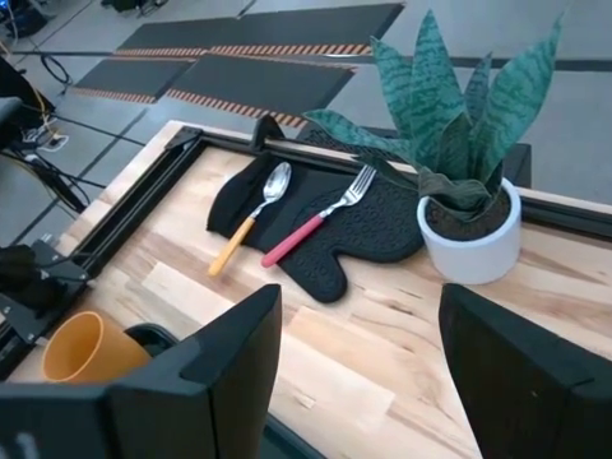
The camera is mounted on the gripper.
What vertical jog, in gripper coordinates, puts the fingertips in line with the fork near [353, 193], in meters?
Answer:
down by 0.088
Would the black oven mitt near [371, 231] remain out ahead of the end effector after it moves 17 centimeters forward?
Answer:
yep
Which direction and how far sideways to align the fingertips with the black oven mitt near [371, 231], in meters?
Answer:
right by 0.048
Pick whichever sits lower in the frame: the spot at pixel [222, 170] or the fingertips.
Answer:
the fingertips
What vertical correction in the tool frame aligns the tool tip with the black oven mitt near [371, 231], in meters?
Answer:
down by 0.120
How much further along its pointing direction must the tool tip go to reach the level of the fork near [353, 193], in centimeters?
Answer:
43.4
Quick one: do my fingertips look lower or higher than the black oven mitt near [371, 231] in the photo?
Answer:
lower
